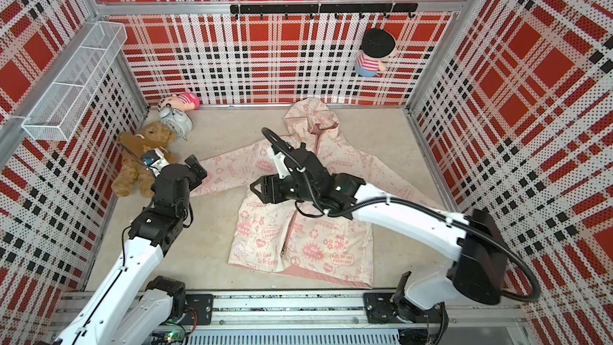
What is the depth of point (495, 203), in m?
0.830
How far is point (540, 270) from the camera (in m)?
0.694
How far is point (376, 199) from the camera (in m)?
0.519
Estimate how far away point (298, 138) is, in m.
1.074
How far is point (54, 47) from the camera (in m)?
0.757
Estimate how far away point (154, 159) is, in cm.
66.2
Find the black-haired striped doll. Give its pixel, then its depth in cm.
(377, 44), 94.2 cm
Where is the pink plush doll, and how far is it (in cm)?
(185, 101), 117.7 cm
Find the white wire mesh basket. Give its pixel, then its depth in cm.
(52, 117), 69.3 cm
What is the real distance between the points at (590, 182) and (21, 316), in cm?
127.8
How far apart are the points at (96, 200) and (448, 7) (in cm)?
131.3
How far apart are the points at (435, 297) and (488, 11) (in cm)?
81.7
